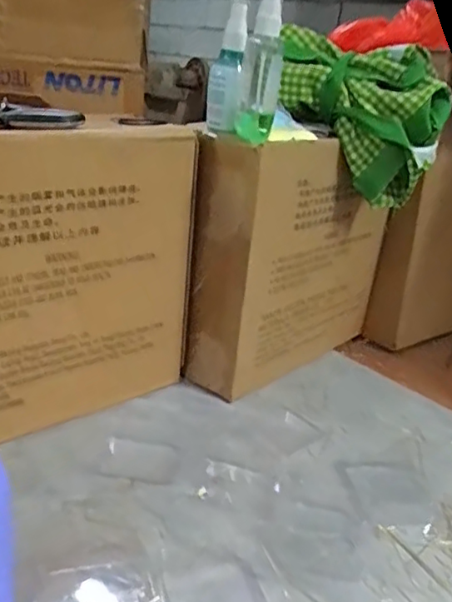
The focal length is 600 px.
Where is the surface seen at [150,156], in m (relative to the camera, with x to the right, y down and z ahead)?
(-0.069, -0.131, 0.536)

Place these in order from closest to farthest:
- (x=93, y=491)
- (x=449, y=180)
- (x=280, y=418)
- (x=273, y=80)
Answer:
1. (x=93, y=491)
2. (x=273, y=80)
3. (x=280, y=418)
4. (x=449, y=180)

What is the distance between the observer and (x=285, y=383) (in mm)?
694

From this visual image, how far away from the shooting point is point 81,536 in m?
0.461

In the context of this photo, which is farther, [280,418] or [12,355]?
[280,418]

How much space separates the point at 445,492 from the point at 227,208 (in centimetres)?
32.7

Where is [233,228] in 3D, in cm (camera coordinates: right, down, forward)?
(0.7, -7.1, 57.8)

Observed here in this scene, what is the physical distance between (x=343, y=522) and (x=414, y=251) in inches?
15.54

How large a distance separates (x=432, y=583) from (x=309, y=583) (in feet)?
0.310

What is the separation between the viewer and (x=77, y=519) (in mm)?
477

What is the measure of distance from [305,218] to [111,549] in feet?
1.196

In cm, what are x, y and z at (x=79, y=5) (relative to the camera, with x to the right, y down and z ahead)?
(-16.9, -34.1, 66.9)

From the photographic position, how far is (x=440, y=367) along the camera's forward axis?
31.51 inches

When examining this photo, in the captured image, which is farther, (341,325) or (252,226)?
(341,325)

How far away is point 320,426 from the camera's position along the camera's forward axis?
2.037ft

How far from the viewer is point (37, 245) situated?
1.649 ft

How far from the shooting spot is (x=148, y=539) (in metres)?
0.455

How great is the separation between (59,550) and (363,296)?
49.9 cm

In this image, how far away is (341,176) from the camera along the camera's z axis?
0.650 metres

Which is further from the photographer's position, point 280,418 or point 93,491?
point 280,418

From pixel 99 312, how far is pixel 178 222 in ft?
0.385

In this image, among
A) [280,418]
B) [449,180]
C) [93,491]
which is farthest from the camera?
[449,180]

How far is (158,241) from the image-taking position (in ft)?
1.920
